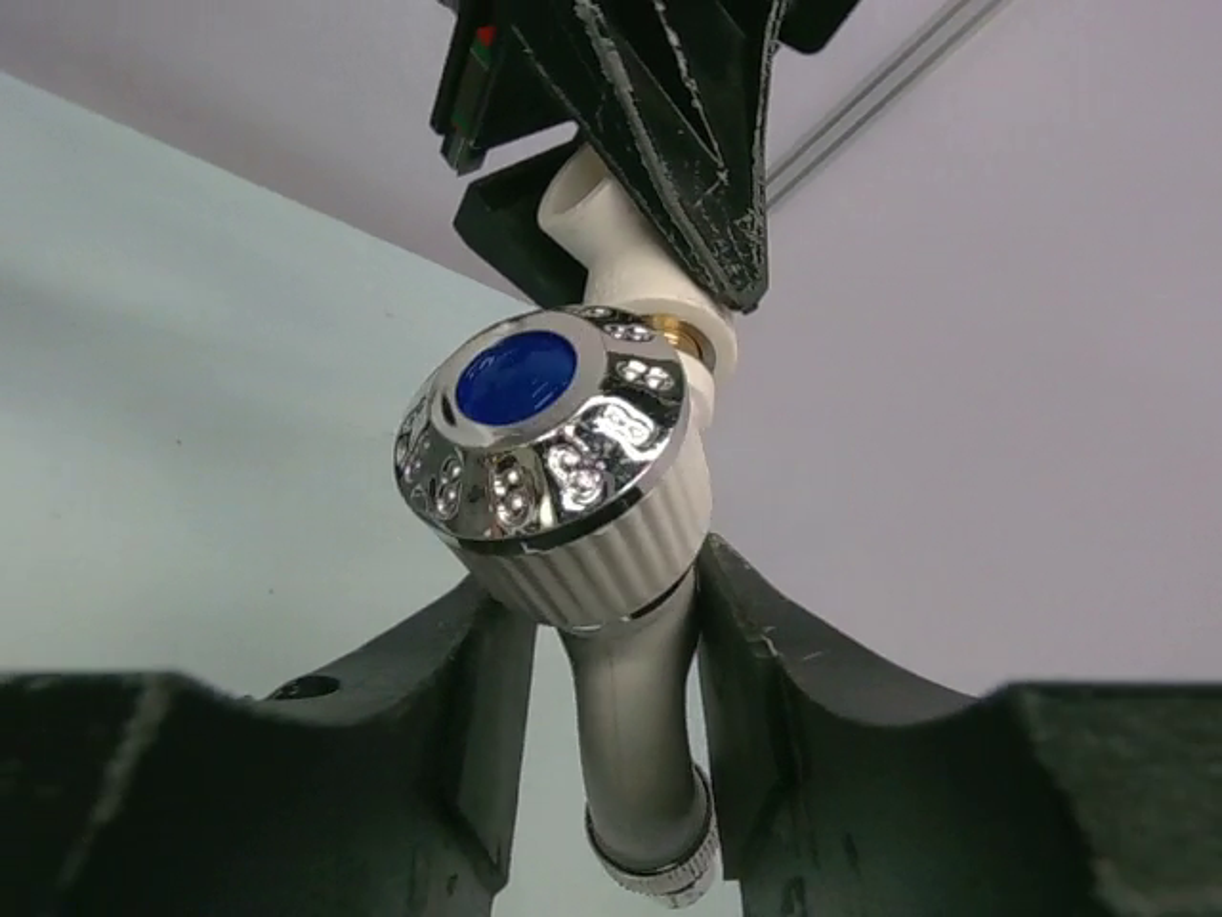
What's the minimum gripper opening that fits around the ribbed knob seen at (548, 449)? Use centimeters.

4.5 centimeters

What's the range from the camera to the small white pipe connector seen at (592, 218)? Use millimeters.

177 millimeters

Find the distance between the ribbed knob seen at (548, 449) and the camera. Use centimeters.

9.1 centimeters

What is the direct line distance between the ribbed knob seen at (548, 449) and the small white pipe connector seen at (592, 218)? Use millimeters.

103 millimeters

